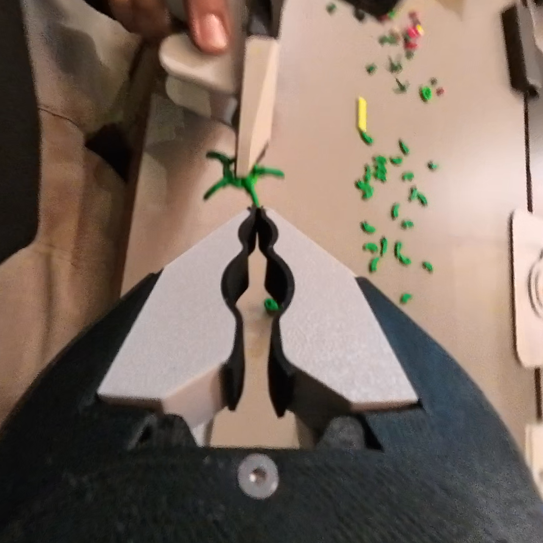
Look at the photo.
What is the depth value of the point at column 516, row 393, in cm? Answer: Its depth is about 49.0 cm.
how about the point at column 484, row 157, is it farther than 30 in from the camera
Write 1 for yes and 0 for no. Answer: 0
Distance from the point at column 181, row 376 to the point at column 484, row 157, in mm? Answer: About 542 mm, straight-line.
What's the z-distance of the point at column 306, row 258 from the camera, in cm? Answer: The camera is 10.2 cm from the point at column 306, row 258.
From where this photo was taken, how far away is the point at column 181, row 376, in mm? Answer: It's 70 mm away.
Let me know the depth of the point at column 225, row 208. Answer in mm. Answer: Somewhere near 246 mm.
